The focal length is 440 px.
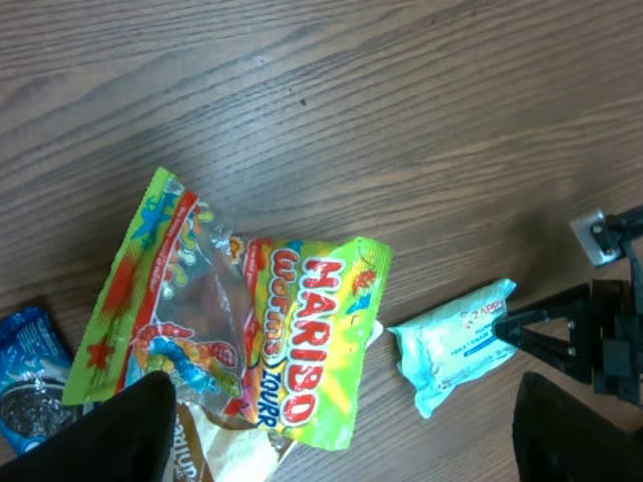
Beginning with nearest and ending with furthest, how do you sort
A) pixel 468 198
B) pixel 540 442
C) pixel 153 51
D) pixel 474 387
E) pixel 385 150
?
1. pixel 540 442
2. pixel 153 51
3. pixel 385 150
4. pixel 468 198
5. pixel 474 387

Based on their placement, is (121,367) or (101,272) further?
(101,272)

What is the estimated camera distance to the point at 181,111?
12.09 inches

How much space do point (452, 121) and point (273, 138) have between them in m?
0.153

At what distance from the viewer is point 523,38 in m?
0.373

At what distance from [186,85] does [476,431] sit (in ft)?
1.317

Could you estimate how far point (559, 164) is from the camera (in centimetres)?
40.2

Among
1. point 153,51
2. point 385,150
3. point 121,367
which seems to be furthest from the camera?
point 385,150

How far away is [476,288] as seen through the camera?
39.5 centimetres

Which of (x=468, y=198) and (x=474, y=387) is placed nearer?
(x=468, y=198)

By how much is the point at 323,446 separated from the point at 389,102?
0.260 meters

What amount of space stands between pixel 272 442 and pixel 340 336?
9.4 cm

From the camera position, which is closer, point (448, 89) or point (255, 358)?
point (255, 358)

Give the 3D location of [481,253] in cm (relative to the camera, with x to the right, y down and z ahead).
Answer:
(14.6, 1.2, 39.1)

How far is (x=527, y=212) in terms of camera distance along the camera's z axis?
1.310 feet

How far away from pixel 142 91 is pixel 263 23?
9.8cm

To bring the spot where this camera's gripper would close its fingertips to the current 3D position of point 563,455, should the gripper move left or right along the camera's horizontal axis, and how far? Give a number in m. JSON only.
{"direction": "right", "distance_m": 0.038}

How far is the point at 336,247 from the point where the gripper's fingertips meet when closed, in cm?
17.6

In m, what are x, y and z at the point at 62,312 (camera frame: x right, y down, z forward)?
(-0.178, 0.049, 0.304)

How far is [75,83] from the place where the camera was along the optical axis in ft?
0.943

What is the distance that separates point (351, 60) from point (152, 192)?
181mm

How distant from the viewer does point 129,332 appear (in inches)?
10.22

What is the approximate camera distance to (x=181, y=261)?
26.2 centimetres

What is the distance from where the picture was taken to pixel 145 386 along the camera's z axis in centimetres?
8.4

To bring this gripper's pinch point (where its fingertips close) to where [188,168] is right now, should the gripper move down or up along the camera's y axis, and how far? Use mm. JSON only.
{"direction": "up", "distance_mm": 86}

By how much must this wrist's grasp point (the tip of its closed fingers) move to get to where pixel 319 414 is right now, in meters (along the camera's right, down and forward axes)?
(-0.004, 0.079, 0.187)

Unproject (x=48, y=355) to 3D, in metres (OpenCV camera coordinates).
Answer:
(-0.174, 0.073, 0.283)
